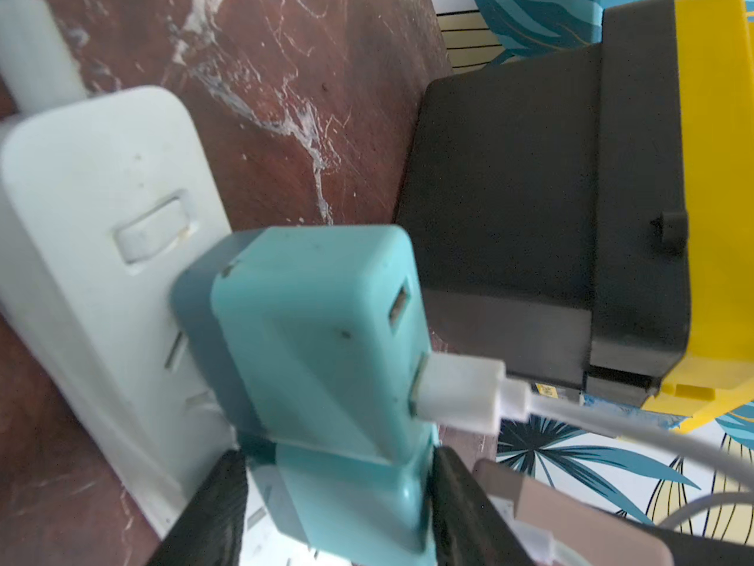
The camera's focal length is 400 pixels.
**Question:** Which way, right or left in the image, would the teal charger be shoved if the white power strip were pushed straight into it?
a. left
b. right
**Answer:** b.

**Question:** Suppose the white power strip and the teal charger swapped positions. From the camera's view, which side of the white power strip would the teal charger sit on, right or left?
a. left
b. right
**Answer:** a.

